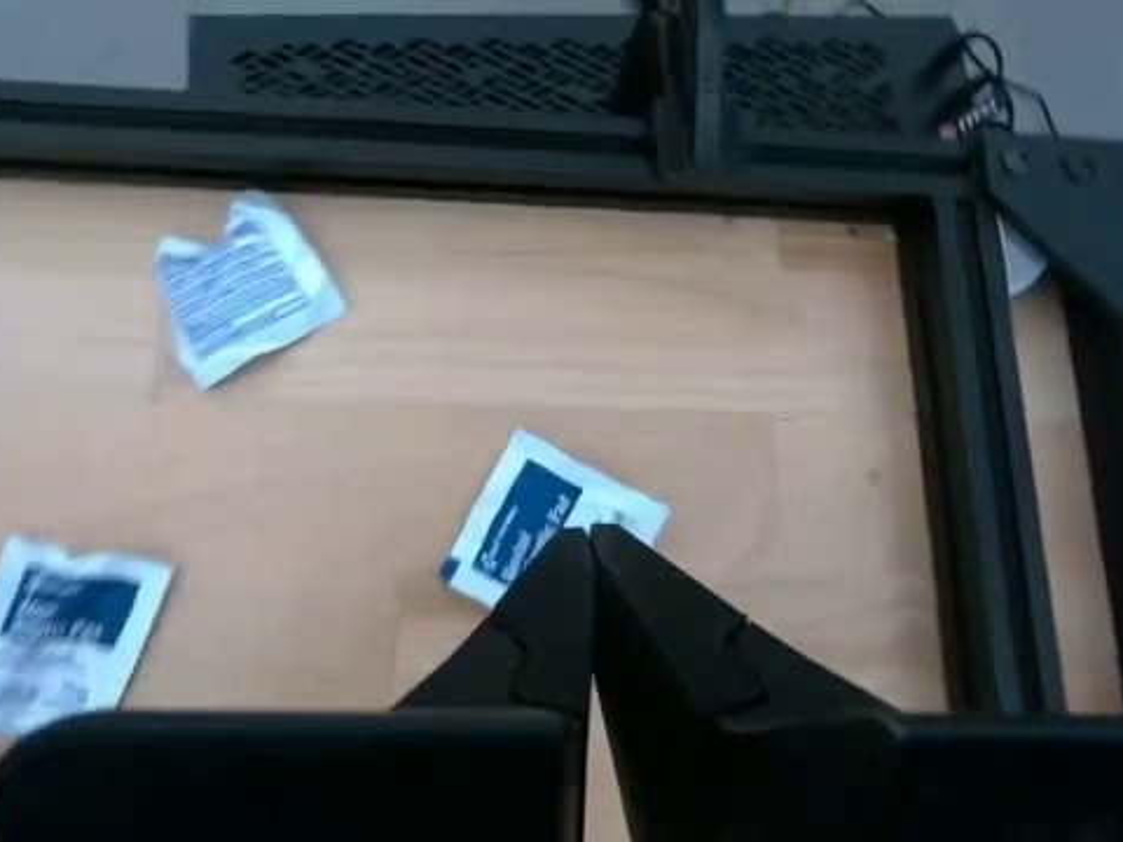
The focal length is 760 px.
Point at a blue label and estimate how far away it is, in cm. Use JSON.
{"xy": [64, 609], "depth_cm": 19.3}
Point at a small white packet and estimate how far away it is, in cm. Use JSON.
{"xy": [47, 656], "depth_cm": 19.0}
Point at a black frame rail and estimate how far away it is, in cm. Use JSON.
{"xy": [766, 78], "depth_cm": 26.1}
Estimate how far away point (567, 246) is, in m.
0.23
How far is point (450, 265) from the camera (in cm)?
22.4
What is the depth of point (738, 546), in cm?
21.4
